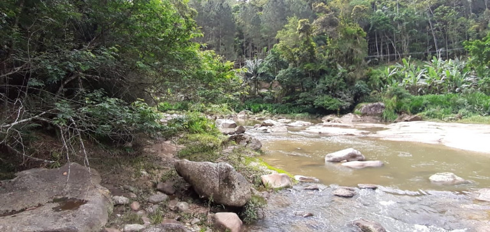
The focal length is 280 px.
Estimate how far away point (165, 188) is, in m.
4.699
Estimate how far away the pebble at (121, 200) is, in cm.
398.4
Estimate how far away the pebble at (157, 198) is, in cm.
432.4
